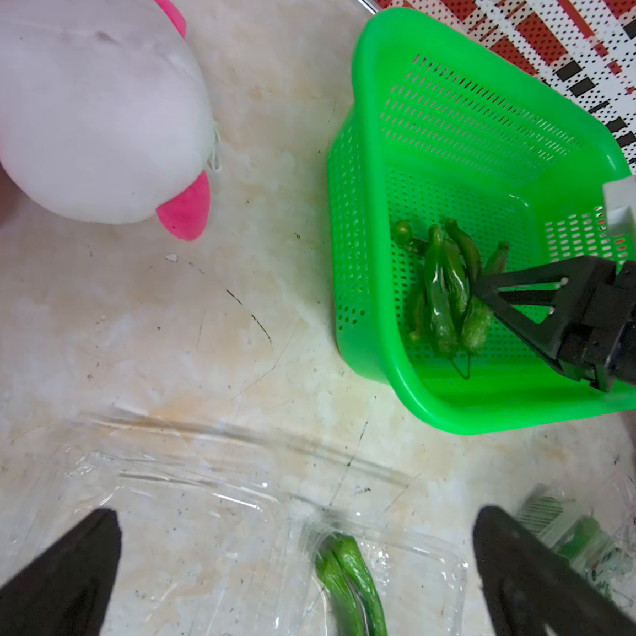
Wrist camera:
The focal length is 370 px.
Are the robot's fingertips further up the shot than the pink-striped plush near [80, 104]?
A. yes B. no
B. no
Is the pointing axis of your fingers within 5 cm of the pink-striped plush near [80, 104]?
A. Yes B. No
B. No
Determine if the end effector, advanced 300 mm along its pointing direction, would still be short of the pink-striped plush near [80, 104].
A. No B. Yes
A. No
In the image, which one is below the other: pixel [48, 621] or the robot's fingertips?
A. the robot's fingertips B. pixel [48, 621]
B. pixel [48, 621]
